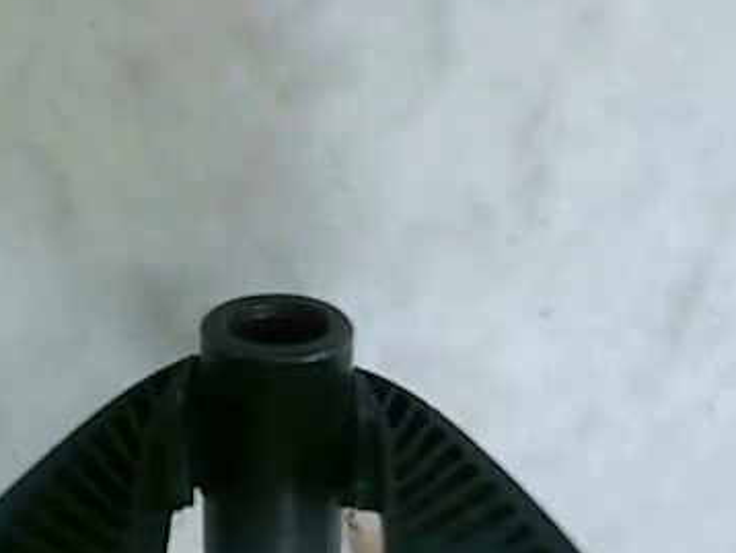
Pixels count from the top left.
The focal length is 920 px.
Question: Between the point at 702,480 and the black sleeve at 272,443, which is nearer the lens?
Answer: the black sleeve at 272,443

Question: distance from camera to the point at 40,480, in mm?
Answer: 104 millimeters

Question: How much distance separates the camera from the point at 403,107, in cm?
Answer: 14.4 centimeters

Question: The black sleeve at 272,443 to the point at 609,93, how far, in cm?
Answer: 7.6 centimeters

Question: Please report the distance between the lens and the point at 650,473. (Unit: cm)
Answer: 16.5 centimeters

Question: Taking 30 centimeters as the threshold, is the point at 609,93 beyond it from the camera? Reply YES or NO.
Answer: NO

